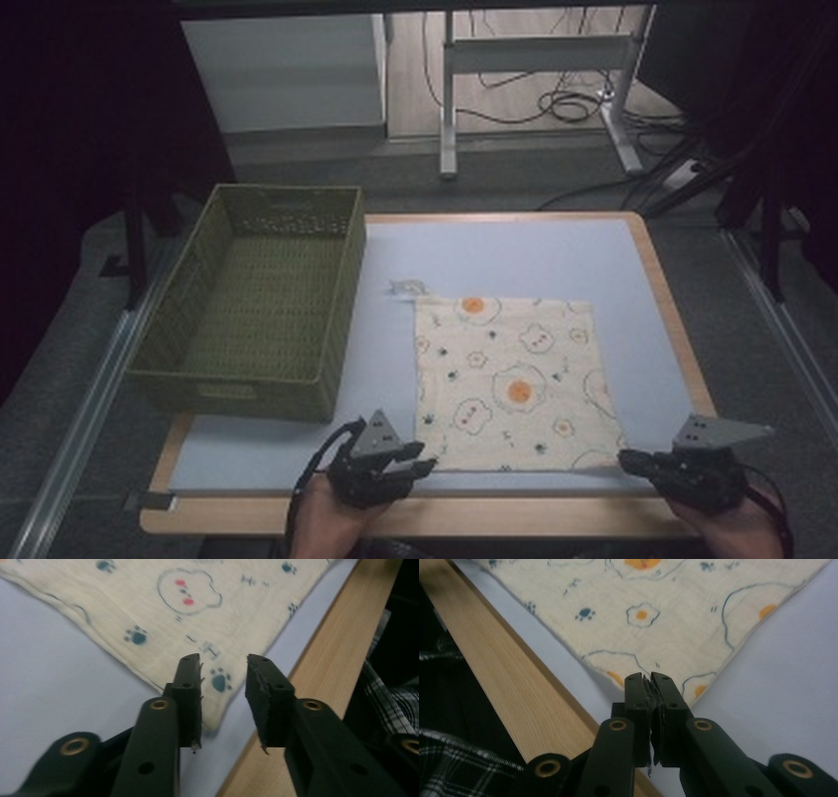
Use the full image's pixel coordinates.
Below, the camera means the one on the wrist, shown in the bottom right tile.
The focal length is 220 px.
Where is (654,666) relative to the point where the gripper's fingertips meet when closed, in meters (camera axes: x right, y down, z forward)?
(0.010, -0.014, 0.037)

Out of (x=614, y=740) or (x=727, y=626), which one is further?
(x=727, y=626)

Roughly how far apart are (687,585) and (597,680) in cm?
11.6

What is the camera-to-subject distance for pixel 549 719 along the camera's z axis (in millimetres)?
160

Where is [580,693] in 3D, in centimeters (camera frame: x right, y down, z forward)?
(-3.4, 1.1, 15.3)

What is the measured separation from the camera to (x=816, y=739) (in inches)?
4.87

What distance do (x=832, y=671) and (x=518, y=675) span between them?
0.773 feet

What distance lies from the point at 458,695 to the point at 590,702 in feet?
0.704

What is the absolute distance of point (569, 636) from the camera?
0.577 ft

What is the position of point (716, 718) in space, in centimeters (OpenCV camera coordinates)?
(5.7, 2.6, 13.7)

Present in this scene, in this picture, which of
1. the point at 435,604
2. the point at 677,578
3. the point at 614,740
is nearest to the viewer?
the point at 614,740

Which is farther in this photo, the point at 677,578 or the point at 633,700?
the point at 677,578

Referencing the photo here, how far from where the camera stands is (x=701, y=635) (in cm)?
16.0

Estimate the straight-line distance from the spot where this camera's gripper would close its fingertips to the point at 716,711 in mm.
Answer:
57

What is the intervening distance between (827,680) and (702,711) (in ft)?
0.279

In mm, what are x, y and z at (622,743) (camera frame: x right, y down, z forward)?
(-2, 19, 62)

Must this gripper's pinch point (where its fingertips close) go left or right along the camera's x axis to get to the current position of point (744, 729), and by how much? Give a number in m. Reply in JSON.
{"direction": "right", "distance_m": 0.062}

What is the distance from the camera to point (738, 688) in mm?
144

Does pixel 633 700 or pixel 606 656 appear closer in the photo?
pixel 633 700

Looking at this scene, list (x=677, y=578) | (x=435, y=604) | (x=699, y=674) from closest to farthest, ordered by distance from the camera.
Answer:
(x=699, y=674), (x=677, y=578), (x=435, y=604)

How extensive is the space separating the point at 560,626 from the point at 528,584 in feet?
0.262

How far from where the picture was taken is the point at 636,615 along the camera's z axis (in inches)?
6.82

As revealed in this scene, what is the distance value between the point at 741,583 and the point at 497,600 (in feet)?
0.768

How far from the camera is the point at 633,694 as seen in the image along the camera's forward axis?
0.086 m

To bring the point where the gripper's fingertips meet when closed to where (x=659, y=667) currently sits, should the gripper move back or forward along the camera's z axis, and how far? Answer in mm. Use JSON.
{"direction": "forward", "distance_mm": 36}

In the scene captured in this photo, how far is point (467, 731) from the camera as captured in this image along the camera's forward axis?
239mm

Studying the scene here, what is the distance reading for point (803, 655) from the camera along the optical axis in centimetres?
14.9
